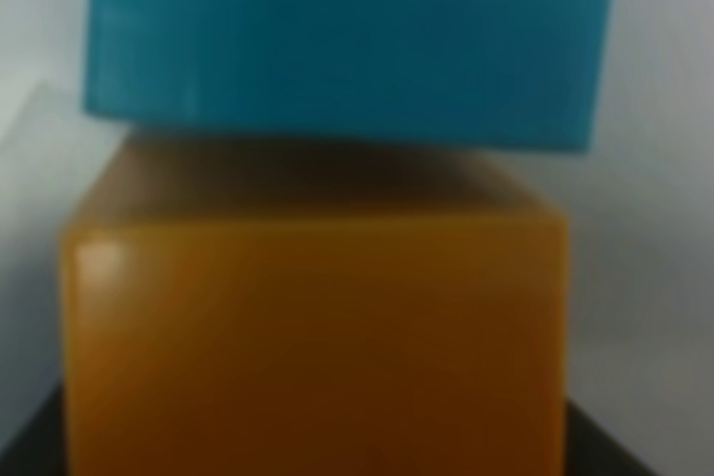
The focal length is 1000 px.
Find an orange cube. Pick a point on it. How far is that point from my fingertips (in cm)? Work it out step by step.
Where the fingertips would meet: at (283, 417), depth ≈ 12.0 cm
Orange cube: at (315, 385), depth ≈ 8.4 cm
Forward = object depth - fingertip depth = 8.4 - 12.0 = -3.6 cm
Right of the fingertips ≈ 0.1 cm
Down from the fingertips ≈ -1.2 cm
Distance = √(forward² + right² + down²) = √((-3.6)² + 0.1² + (-1.2)²) = 3.8 cm
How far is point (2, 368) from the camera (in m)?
0.13
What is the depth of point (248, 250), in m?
0.08
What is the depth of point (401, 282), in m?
0.08
